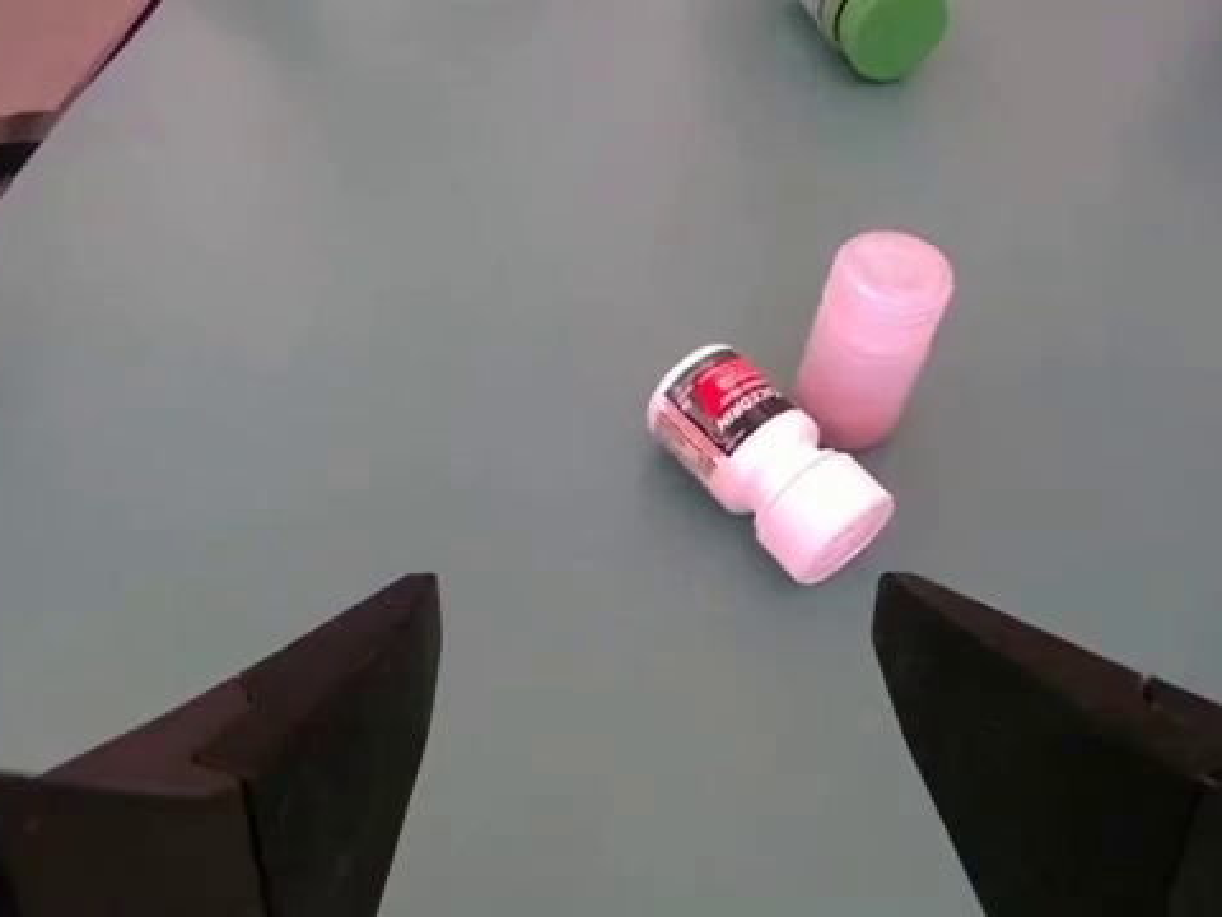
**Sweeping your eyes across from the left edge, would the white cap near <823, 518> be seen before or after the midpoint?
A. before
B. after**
B.

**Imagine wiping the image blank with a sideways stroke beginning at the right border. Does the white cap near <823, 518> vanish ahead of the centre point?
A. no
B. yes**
B.

